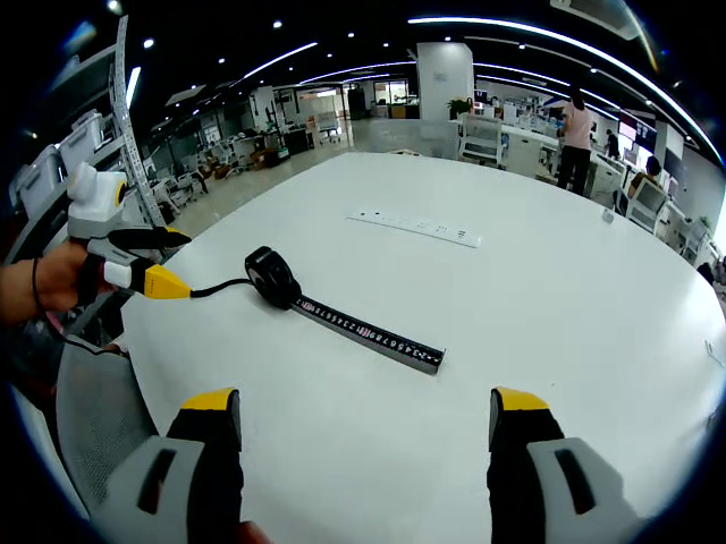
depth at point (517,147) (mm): 2225
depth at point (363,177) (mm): 765
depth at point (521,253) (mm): 404
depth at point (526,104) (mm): 3494
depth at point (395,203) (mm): 589
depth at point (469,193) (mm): 616
